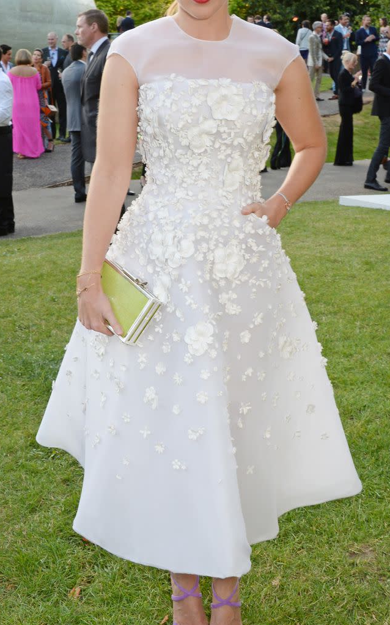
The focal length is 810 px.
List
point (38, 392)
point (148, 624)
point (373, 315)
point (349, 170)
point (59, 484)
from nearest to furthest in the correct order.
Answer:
point (148, 624) → point (59, 484) → point (38, 392) → point (373, 315) → point (349, 170)

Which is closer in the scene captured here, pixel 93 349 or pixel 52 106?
pixel 93 349

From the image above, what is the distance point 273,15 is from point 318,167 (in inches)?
2131

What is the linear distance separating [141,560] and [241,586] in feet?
2.76

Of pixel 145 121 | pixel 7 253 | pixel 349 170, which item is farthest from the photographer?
pixel 349 170

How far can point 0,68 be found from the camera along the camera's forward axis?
10473 mm

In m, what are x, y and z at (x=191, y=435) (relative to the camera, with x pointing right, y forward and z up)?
(-0.01, 2.65, -0.40)

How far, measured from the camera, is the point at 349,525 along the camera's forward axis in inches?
150

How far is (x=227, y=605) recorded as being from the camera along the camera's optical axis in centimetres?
299

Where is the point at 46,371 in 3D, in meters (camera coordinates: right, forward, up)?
(-1.07, 5.81, -0.42)

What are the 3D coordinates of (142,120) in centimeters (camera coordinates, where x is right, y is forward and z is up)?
(-18, 269, 64)

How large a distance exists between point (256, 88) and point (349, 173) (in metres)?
15.1

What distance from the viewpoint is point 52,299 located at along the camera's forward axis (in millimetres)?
7710

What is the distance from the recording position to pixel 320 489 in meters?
3.19

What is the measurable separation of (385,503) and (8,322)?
409 cm

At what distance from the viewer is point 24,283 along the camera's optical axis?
8.32 metres

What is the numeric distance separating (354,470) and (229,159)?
4.44 feet

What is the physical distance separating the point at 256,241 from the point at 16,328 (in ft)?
14.5

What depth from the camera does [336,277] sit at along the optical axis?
8.18 meters

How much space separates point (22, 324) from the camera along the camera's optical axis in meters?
6.98

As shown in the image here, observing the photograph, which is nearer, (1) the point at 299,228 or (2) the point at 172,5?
(2) the point at 172,5

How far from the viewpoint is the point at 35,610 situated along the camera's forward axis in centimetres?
326
